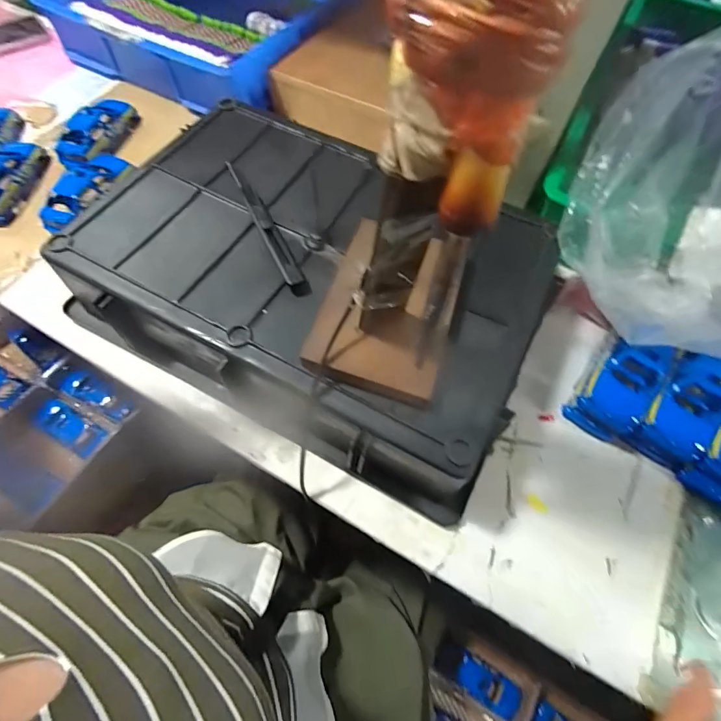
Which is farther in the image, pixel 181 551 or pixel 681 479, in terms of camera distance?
pixel 181 551

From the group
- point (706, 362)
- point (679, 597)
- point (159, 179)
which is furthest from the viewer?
point (159, 179)

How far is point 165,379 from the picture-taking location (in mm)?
402

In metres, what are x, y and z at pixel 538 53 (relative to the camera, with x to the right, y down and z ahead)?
(0.050, -0.087, 0.113)

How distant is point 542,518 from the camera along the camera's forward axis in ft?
1.150

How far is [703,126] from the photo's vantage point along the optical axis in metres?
0.340

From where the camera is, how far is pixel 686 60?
288 millimetres

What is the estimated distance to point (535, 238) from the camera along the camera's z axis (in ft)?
1.232

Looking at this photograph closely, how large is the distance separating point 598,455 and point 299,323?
305 mm

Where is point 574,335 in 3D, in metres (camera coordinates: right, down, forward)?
(0.231, -0.027, 0.430)

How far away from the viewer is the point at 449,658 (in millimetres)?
604

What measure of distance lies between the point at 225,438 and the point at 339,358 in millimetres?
153

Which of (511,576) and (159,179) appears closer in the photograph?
(511,576)

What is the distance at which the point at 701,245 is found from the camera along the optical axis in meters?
0.381

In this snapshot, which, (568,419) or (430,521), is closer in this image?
(430,521)

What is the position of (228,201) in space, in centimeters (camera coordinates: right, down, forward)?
(-12.9, -15.6, 39.0)

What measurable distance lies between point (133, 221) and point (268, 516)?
39.9 cm

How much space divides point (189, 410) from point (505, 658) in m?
0.593

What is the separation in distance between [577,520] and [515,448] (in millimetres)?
77

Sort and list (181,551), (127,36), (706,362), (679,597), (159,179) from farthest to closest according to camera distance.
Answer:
(127,36) → (181,551) → (159,179) → (706,362) → (679,597)

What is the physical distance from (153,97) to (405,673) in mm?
865

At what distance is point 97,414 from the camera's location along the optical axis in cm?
60.4

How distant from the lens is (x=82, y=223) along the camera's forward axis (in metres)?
0.367
